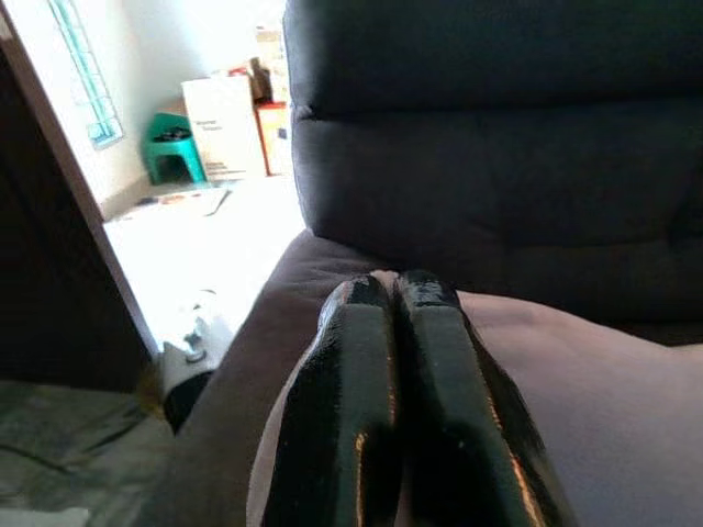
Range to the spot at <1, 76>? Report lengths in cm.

Around 78.9 centimeters.

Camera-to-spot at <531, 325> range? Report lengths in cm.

Around 11.5 centimeters.

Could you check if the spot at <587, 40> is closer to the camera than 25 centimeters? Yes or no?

No.

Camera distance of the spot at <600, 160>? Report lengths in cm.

Around 59.0 centimeters.

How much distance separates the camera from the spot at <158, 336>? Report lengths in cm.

Around 112.4 centimeters.

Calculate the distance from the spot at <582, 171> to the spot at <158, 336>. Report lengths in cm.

Around 100.9 centimeters.

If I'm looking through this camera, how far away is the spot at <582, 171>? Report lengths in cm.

Around 59.4 centimeters.

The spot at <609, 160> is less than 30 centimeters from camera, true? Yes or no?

No.

